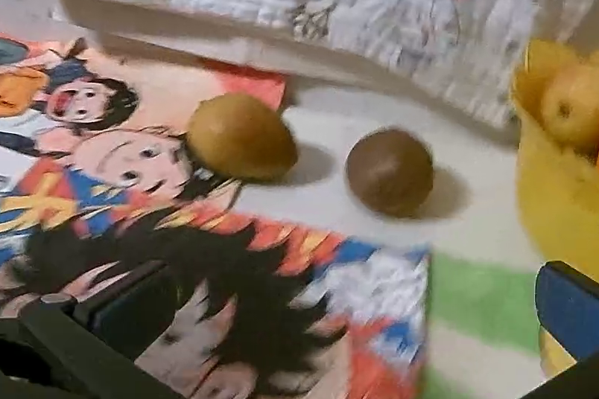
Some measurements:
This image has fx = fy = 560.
From the viewpoint of someone standing in front of the camera but facing away from the lens, on which side, right or left, does the small yellow fruit at (574,103) sit relative to the brown fruit at (389,172)?
Right.

If the aim is to nudge the yellow-green fruit at (242,138) so it ends up nearer the brown fruit at (389,172), should the gripper contact the yellow-green fruit at (242,138) on its left or right side from the camera's perspective?
Left.

If a tool must reach the small yellow fruit at (574,103) from the side not facing the yellow-green fruit at (242,138), is that left or right, from the camera's view?
Right.

Pulling a blind down over this picture from the top, which disappears first: the small yellow fruit at (574,103) or the brown fruit at (389,172)?
The small yellow fruit.

